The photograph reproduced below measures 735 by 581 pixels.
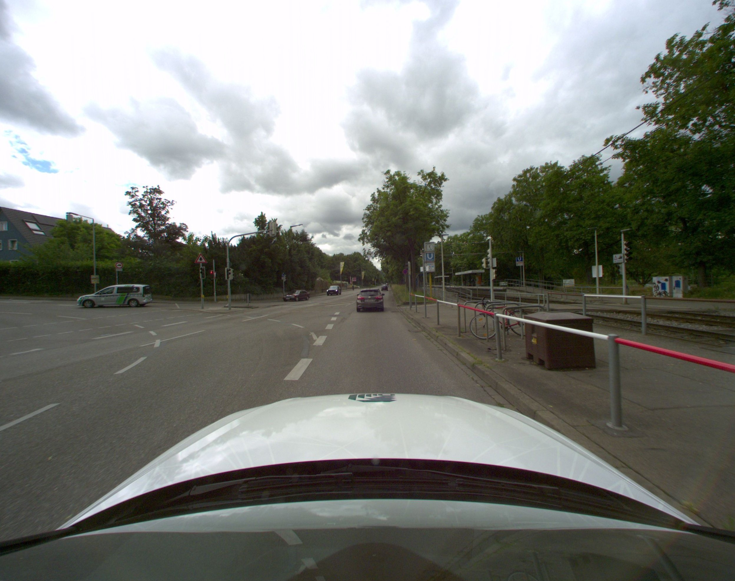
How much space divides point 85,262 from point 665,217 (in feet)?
192

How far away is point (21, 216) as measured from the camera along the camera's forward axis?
39.0m

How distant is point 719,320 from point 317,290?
55522 millimetres

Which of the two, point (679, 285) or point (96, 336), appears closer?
point (96, 336)

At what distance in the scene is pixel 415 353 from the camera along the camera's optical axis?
6.78 metres

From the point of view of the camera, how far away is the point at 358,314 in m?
17.1

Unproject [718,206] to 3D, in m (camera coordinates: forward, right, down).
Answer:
(13.44, 16.62, -3.92)

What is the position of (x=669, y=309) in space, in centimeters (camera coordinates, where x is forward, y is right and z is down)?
(1257, 1329, 82)

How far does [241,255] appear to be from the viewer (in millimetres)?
34007

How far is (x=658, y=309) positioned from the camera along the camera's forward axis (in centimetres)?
1269

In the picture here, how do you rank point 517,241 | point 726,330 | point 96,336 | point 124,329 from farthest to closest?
point 517,241 > point 124,329 > point 96,336 > point 726,330

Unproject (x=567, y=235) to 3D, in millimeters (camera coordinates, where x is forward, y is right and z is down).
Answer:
(25408, 17887, -4871)

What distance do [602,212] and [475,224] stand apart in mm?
30225

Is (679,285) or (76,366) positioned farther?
(679,285)

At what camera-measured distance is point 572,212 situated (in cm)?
2536

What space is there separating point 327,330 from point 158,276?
98.0 ft

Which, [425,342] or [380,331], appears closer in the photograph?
[425,342]

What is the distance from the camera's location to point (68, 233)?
3818 centimetres

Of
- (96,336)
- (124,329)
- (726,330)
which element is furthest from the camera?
(124,329)

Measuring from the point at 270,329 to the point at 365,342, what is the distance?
4.72 meters

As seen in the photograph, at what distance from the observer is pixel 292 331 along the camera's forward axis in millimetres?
10265

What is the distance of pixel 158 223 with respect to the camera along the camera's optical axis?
31.4m

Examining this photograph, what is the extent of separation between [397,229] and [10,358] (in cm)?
2215
